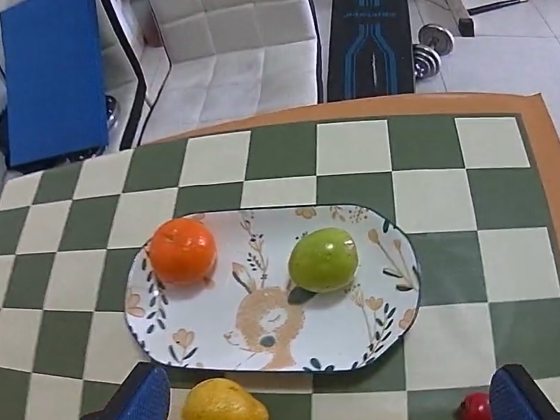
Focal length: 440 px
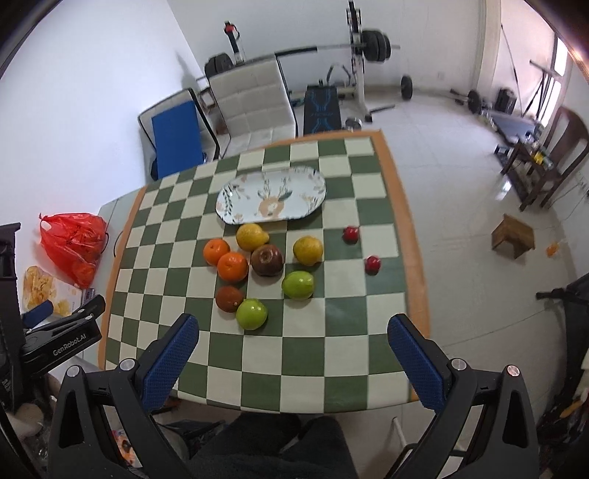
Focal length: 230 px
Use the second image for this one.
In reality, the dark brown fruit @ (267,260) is 2.8 inches wide.
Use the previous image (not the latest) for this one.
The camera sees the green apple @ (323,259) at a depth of 14.5 inches.
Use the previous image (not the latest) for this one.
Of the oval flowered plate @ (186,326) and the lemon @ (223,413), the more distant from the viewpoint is the oval flowered plate.
